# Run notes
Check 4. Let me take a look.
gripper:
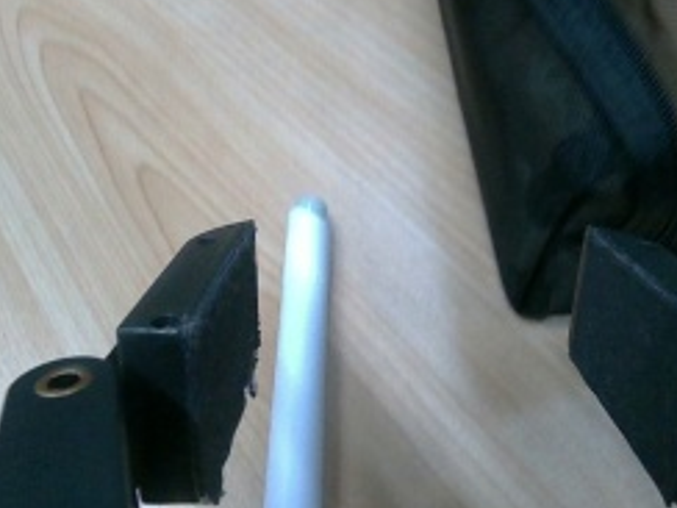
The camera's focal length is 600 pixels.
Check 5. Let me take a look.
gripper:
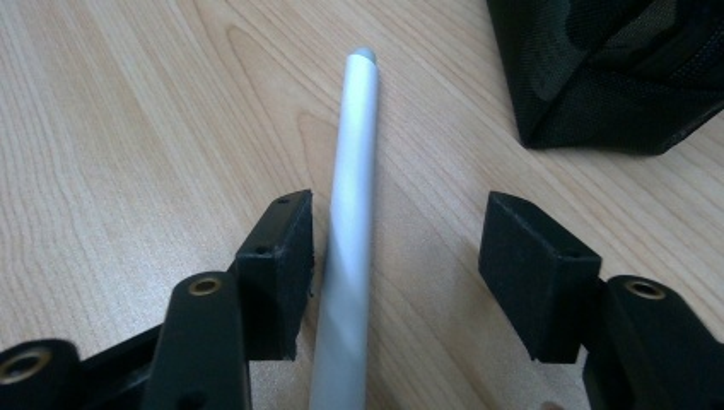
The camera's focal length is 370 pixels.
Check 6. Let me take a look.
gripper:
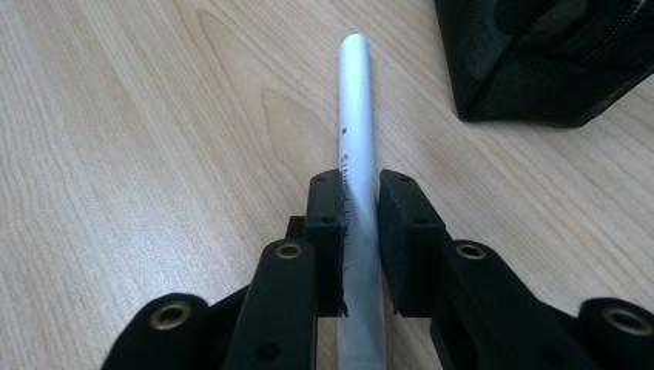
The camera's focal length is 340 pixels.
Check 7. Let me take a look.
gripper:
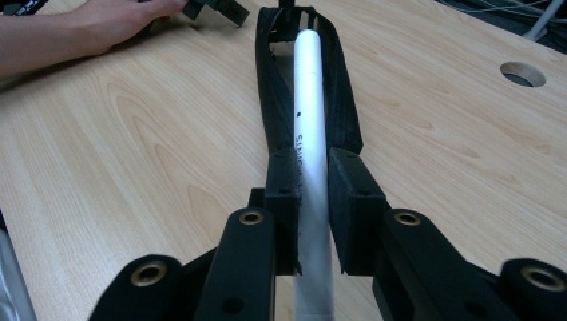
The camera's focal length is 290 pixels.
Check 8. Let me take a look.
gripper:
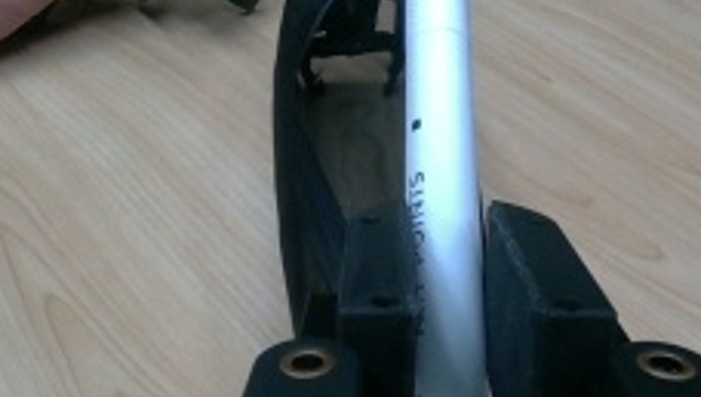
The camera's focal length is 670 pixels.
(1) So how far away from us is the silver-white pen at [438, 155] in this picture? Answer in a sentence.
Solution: Along the camera's viewing axis, the silver-white pen at [438, 155] is 11.5 centimeters out.
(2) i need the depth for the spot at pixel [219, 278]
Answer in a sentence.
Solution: Looking through the camera, the spot at pixel [219, 278] is about 29.2 centimeters away.
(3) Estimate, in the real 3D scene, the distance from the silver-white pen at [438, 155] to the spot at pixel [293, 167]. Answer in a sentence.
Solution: Between the silver-white pen at [438, 155] and the spot at pixel [293, 167], the distance is 12.6 centimeters.
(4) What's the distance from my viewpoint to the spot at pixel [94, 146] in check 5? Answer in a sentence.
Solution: The estimated depth of the spot at pixel [94, 146] in check 5 from the camera is 12.8 centimeters.
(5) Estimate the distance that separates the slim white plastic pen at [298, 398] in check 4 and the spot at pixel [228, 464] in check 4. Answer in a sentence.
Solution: A straight line from the slim white plastic pen at [298, 398] in check 4 to the spot at pixel [228, 464] in check 4 would be 2.3 centimeters long.
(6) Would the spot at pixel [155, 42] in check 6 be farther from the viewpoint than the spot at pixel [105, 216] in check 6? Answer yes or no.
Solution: yes
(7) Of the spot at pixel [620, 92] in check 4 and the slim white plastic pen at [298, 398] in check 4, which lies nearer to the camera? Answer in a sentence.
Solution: In the depth comparison of the spot at pixel [620, 92] in check 4 and the slim white plastic pen at [298, 398] in check 4, the closer one is the spot at pixel [620, 92] in check 4.
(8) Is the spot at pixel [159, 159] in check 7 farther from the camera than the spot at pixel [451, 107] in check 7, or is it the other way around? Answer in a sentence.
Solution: Of the pair the spot at pixel [159, 159] in check 7 and the spot at pixel [451, 107] in check 7, the one farther out is the spot at pixel [451, 107] in check 7.
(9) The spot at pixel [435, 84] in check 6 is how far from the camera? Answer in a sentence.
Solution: Seen from the camera, the spot at pixel [435, 84] in check 6 lies at a depth of 13.9 centimeters.
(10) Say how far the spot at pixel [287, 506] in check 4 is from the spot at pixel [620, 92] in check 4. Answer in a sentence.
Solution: The direct distance between the spot at pixel [287, 506] in check 4 and the spot at pixel [620, 92] in check 4 works out to 10.9 centimeters.
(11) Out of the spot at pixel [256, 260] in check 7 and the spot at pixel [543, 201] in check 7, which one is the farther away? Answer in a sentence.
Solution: Of the spot at pixel [256, 260] in check 7 and the spot at pixel [543, 201] in check 7, the one farther from the camera is the spot at pixel [543, 201] in check 7.
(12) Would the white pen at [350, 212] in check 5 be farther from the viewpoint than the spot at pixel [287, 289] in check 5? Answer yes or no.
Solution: yes
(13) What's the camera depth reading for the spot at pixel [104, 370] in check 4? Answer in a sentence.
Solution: From the lens, the spot at pixel [104, 370] in check 4 is about 7.1 centimeters away.
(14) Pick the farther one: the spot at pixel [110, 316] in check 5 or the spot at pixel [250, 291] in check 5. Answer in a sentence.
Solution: For the spot at pixel [110, 316] in check 5 versus the spot at pixel [250, 291] in check 5, the deeper object is the spot at pixel [110, 316] in check 5.
